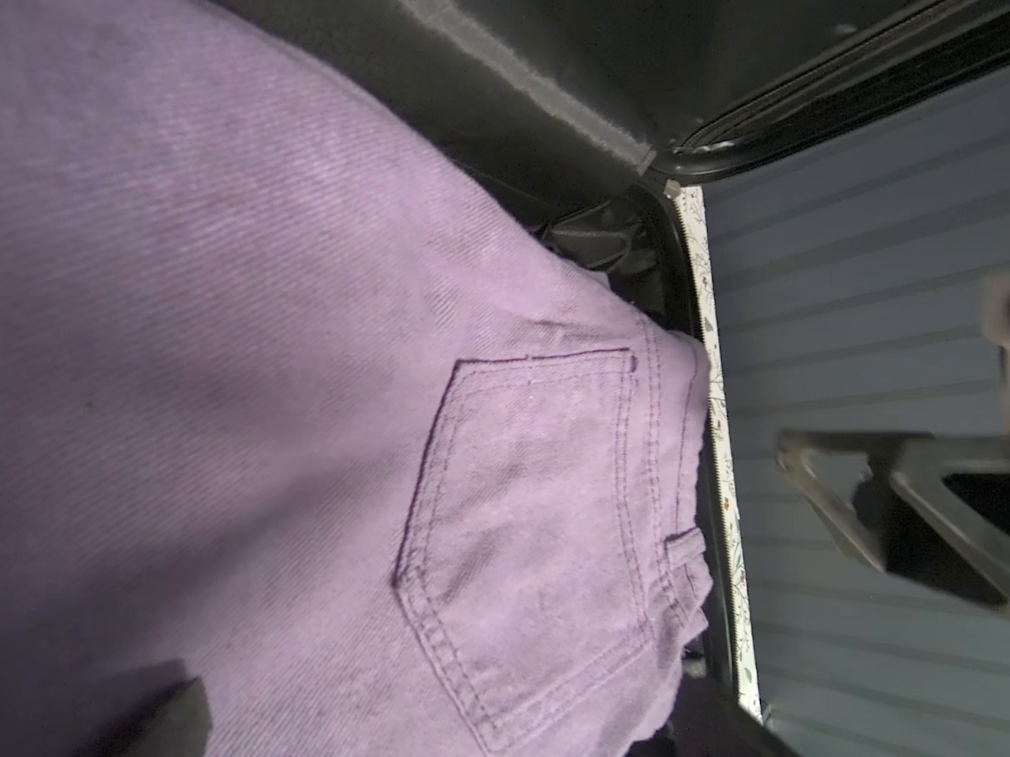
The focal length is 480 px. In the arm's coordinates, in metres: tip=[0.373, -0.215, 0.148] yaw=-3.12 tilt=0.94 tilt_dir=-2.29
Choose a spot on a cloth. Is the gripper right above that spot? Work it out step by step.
Cloth: at (192, 402)
Spot straight below the gripper: (342, 672)
Error right in the image ≈ -0.042 m
Error up in the image ≈ 0.054 m
Image right, in the arm's axes = (cos(yaw), sin(yaw)) = (cos(-3.12), sin(-3.12)) = (-1.000, -0.022)
Image up, in the arm's axes = (-sin(yaw), cos(yaw)) = (0.022, -1.000)
Move = error right × image right + error up × image up = -0.042 × (-1.000, -0.022) + 0.054 × (0.022, -1.000) = (0.043, -0.053) m
Target = tip + move = (0.373, -0.215) + (0.043, -0.053) = (0.416, -0.268) m
Distance to move = √(0.043² + (-0.053)²) = 0.068 m
Lined up (within 0.02 m)? 0.068 ≥ 0.02, so no
